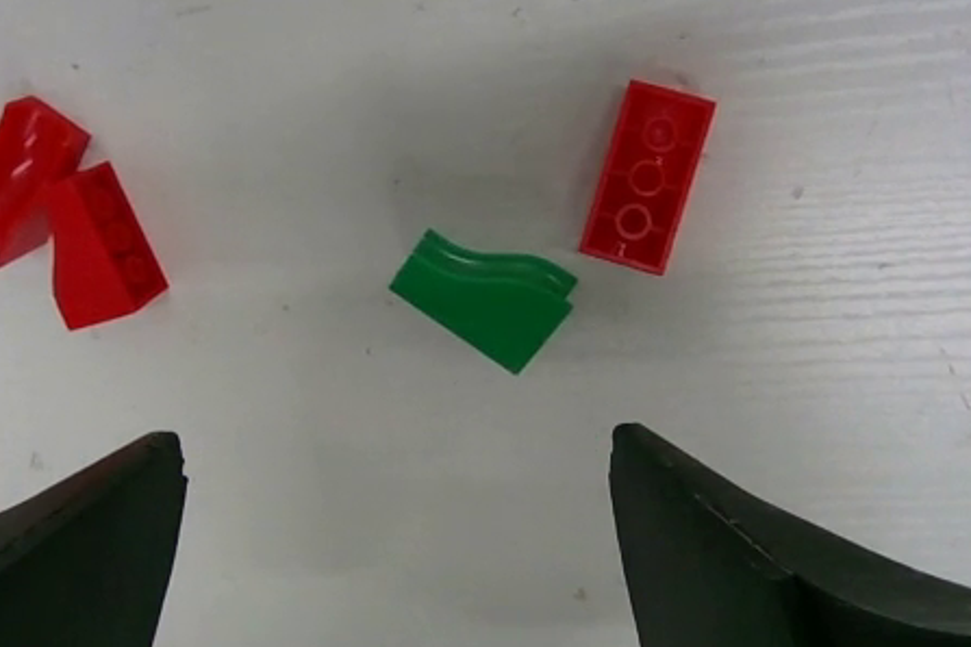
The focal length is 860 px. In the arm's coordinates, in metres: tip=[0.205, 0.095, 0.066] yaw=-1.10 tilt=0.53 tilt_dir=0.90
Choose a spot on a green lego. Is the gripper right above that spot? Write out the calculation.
Green lego: at (505, 305)
Going straight down, the gripper lands at: (450, 344)
Gap right in the image ≈ 0.014 m
Gap up in the image ≈ 0.015 m
Image right, in the arm's axes = (cos(yaw), sin(yaw)) = (cos(-1.10), sin(-1.10)) = (0.454, -0.891)
Image up, in the arm's axes = (-sin(yaw), cos(yaw)) = (0.891, 0.454)
Move = gap right × image right + gap up × image up = 0.014 × (0.454, -0.891) + 0.015 × (0.891, 0.454) = (0.020, -0.006) m
Goal = tip + move = (0.205, 0.095) + (0.020, -0.006) = (0.225, 0.089) m
Length of the move = √(0.020² + (-0.006)²) = 0.021 m
Lined up (within 0.02 m)? 0.021 ≥ 0.02, so no
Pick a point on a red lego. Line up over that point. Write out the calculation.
Red lego: at (665, 122)
Going straight down, the gripper lands at: (450, 344)
Gap right in the image ≈ 0.042 m
Gap up in the image ≈ 0.051 m
Image right, in the arm's axes = (cos(yaw), sin(yaw)) = (cos(-1.10), sin(-1.10)) = (0.454, -0.891)
Image up, in the arm's axes = (-sin(yaw), cos(yaw)) = (0.891, 0.454)
Move = gap right × image right + gap up × image up = 0.042 × (0.454, -0.891) + 0.051 × (0.891, 0.454) = (0.065, -0.014) m
Goal = tip + move = (0.205, 0.095) + (0.065, -0.014) = (0.270, 0.081) m
Length of the move = √(0.065² + (-0.014)²) = 0.066 m
Lined up before moving (within 0.02 m)? 0.066 ≥ 0.02, so no
